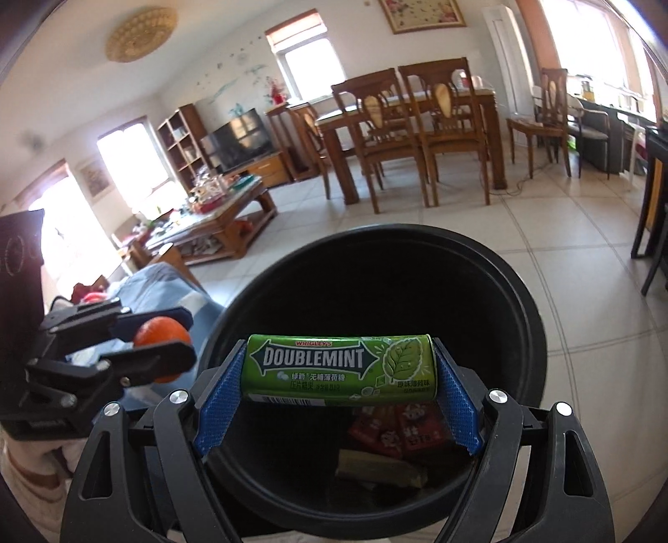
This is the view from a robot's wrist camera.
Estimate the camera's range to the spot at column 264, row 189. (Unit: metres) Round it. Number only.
2.5

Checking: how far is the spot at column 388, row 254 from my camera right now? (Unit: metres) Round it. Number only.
0.3

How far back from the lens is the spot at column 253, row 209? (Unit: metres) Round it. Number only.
2.7

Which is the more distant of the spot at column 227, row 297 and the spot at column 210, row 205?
spot at column 210, row 205

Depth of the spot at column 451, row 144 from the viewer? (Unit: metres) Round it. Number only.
1.5

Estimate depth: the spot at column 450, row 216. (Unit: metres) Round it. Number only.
1.6

